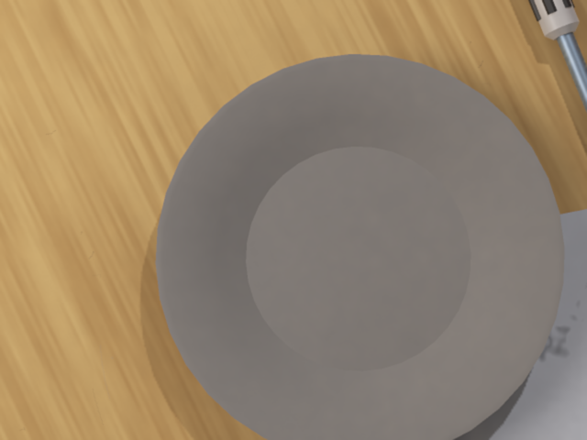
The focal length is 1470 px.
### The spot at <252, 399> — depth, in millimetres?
Its depth is about 617 millimeters.

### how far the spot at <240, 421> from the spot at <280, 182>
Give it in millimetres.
Roughly 104 millimeters in a straight line.

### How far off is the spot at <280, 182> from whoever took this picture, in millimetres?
Depth: 638 millimeters.

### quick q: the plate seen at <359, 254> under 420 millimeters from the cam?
Nope.

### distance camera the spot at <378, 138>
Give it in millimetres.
That's 638 millimeters.

